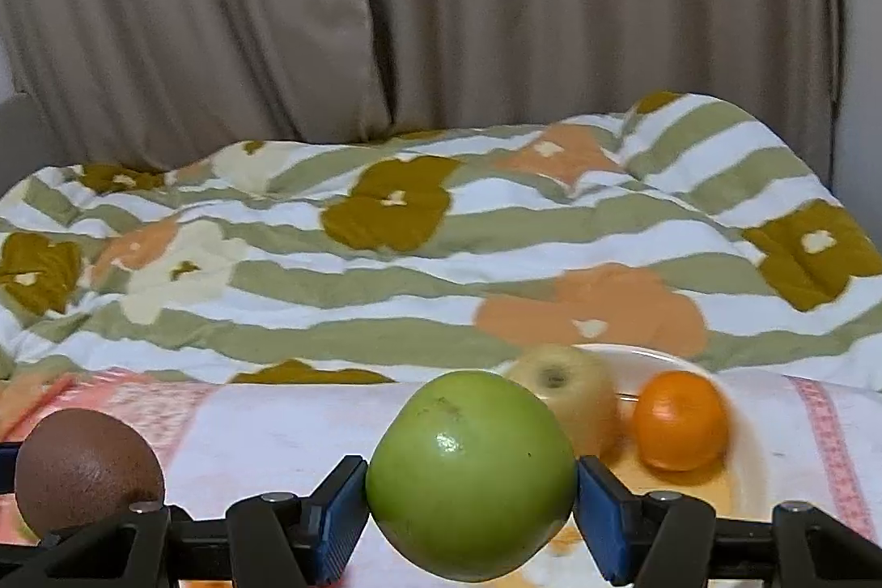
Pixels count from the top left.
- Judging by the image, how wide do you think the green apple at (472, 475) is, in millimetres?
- about 45 millimetres
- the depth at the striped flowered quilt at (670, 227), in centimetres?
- about 81.5 centimetres
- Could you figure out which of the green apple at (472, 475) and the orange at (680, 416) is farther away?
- the orange
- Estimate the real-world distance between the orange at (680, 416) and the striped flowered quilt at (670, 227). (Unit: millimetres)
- about 565 millimetres
